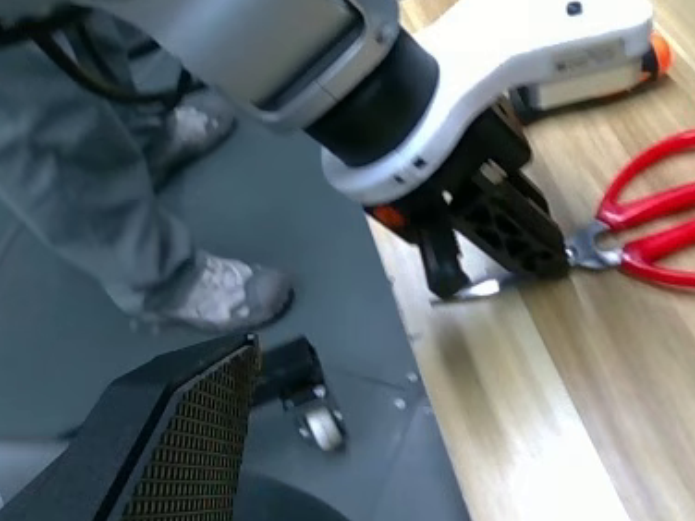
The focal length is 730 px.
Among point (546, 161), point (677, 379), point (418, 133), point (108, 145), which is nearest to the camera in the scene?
point (418, 133)

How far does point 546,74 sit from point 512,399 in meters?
0.132

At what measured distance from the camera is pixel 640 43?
23.1cm

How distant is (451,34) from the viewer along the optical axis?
248 mm

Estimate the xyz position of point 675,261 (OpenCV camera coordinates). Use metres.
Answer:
(0.146, 0.000, 0.310)

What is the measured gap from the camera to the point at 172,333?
126.2 cm

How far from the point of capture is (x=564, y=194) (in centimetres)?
35.1

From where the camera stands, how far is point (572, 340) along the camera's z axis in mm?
301

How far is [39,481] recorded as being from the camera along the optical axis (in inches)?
2.72

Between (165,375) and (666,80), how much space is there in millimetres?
369

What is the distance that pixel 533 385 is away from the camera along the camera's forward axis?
0.295 metres

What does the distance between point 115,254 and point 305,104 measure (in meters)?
0.958

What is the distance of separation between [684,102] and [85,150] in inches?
34.07

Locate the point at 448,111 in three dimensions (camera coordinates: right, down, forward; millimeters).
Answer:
(33, -48, 234)

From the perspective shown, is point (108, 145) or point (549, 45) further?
point (108, 145)

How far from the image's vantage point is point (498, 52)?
0.233 m

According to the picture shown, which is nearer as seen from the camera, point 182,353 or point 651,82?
point 182,353

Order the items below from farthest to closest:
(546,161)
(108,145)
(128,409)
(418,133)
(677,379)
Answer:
(108,145) > (546,161) > (677,379) > (418,133) > (128,409)

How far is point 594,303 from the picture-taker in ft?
1.012

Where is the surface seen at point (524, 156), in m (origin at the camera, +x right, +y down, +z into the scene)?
(0.065, -0.039, 0.265)

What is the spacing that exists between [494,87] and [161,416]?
0.188m

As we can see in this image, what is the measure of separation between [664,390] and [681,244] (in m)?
0.072
